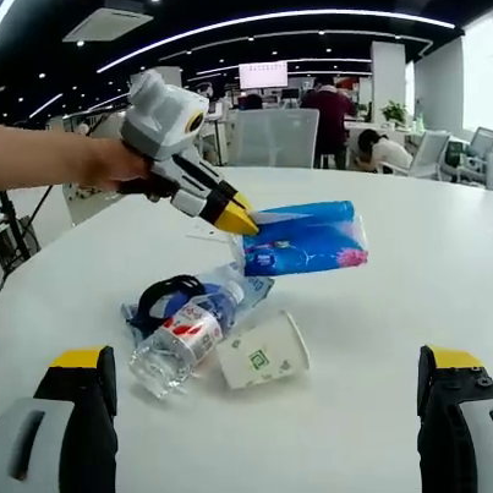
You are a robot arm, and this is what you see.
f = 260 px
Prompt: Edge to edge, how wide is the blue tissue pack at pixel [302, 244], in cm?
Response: I'd estimate 7.5 centimeters.

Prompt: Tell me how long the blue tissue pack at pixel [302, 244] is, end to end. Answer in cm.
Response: Maybe 14.0 centimeters.

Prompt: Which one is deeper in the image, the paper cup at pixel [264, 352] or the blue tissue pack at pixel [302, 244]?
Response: Looks like the blue tissue pack.

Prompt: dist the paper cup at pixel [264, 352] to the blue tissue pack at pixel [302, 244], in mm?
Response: ~122 millimeters

